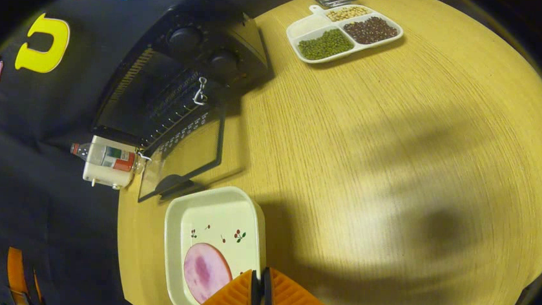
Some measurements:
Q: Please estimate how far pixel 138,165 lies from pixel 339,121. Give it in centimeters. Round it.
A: I'd say 51 centimeters.
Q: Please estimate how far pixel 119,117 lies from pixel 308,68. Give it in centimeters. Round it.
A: I'd say 39 centimeters.
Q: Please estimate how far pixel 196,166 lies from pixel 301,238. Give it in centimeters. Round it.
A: I'd say 15 centimeters.
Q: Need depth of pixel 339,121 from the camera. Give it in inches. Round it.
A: 8 inches or so.
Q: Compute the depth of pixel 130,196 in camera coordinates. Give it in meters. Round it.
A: Roughly 0.48 meters from the viewpoint.
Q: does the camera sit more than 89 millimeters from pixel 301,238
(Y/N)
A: Y
